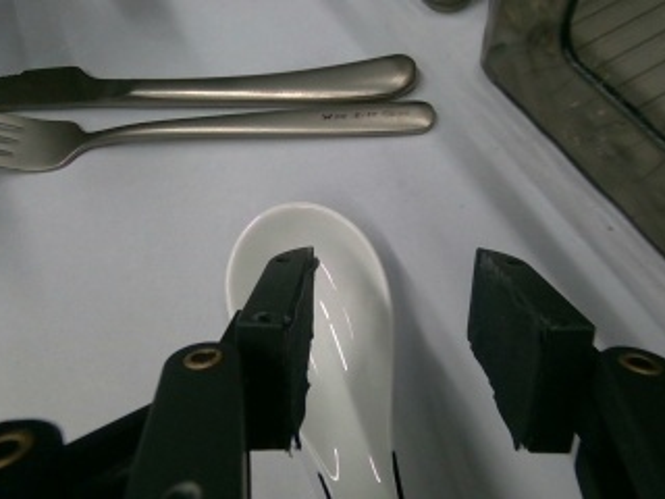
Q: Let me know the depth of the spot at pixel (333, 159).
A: 15.3 cm.
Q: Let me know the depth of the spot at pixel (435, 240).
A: 13.5 cm.
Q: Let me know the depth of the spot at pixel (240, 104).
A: 16.6 cm.
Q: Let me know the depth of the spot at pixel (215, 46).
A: 18.5 cm.
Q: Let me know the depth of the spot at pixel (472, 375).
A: 11.8 cm.
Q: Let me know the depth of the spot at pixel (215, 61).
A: 18.1 cm.
